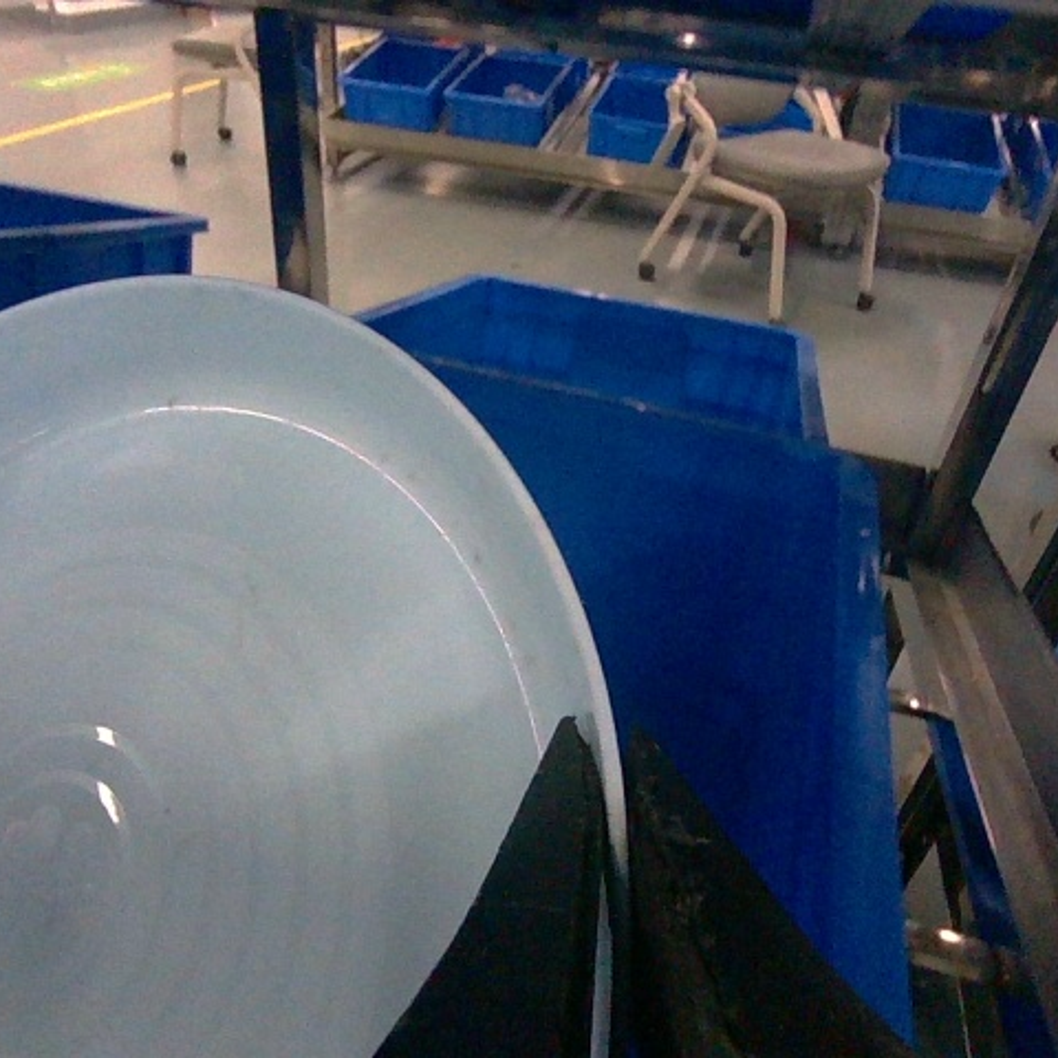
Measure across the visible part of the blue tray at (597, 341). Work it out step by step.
Physical span ≈ 32.8 cm
Edges: (404, 299), (818, 389)
Span in pixels = √((818 − 404)² + (389 − 299)²) = 424 px
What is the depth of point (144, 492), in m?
0.138
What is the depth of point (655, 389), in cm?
85.9
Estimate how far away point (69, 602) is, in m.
0.138
